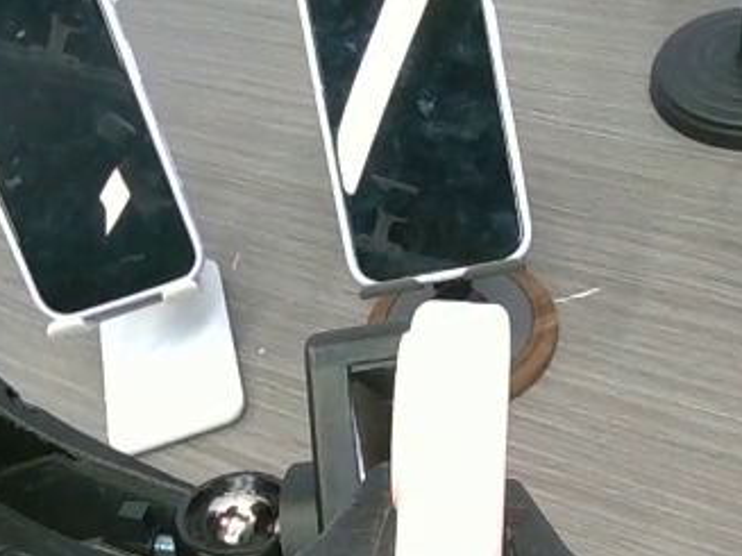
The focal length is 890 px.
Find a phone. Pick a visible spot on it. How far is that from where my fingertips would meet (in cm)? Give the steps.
Where the fingertips would meet: at (447, 503), depth ~ 14.9 cm
Phone: at (398, 12), depth ~ 34.6 cm
Ahead = object depth - fingertip depth = 34.6 - 14.9 = 19.7 cm
Right of the fingertips ~ -2.3 cm
Down from the fingertips ~ -16.8 cm
Distance = sqrt(ahead**2 + right**2 + down**2) = sqrt(19.7**2 + (-2.3)**2 + (-16.8)**2) = 26.0 cm
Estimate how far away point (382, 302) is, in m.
0.44
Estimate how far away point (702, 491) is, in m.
0.37
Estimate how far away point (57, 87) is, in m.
0.36
